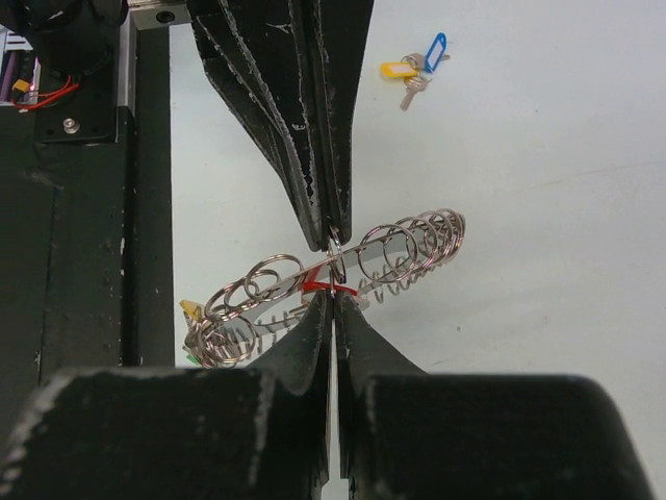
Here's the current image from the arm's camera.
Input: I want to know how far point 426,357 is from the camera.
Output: approx. 0.356 meters
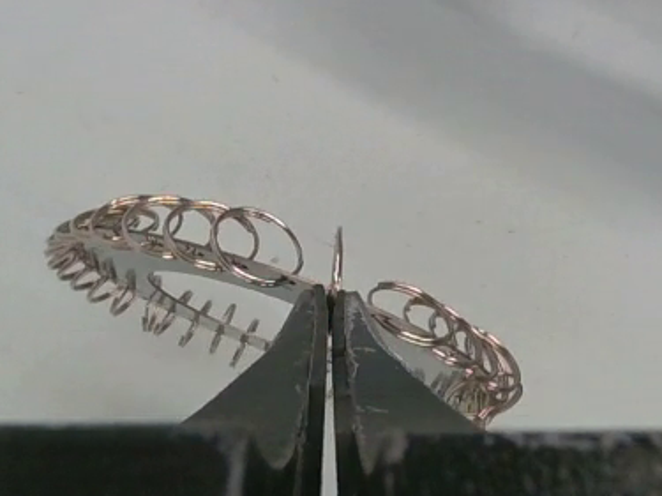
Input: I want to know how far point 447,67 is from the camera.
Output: approx. 0.474 meters
